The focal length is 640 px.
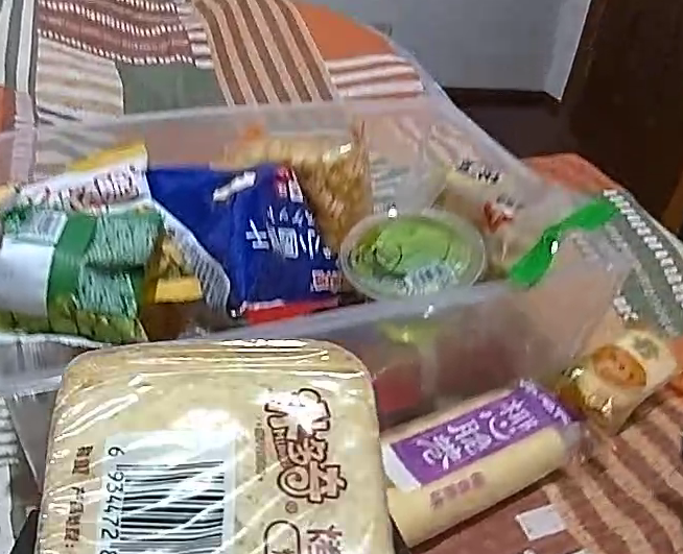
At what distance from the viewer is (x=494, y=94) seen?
2.267 m

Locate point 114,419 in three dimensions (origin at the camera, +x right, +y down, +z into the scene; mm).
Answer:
(-36, 22, 95)

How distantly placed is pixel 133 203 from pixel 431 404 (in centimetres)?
14.5

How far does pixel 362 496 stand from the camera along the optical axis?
9.4cm

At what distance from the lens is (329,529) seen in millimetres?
89

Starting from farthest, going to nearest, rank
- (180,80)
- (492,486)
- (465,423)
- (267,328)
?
1. (180,80)
2. (465,423)
3. (492,486)
4. (267,328)

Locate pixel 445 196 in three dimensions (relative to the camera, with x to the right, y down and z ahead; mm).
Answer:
(44, -34, 268)

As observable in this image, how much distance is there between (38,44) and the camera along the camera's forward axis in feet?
1.741

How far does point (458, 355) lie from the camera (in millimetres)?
245

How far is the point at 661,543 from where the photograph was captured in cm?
22.6

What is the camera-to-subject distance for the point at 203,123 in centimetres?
29.8

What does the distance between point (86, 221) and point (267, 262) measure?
0.208ft

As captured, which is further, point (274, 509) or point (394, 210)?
point (394, 210)

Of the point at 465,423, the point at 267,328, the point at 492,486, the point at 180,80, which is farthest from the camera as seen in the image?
the point at 180,80

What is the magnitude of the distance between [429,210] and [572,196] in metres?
0.066

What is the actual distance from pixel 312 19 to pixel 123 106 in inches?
11.83

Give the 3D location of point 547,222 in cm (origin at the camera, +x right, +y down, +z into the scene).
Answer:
(8.4, -2.3, 25.2)

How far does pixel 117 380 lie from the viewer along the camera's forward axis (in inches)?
3.96

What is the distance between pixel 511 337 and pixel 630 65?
2115 millimetres

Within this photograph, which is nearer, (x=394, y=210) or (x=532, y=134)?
(x=394, y=210)

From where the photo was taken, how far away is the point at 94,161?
0.780ft

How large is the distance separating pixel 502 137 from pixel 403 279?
2014 millimetres

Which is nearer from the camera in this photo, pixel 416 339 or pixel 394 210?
pixel 416 339
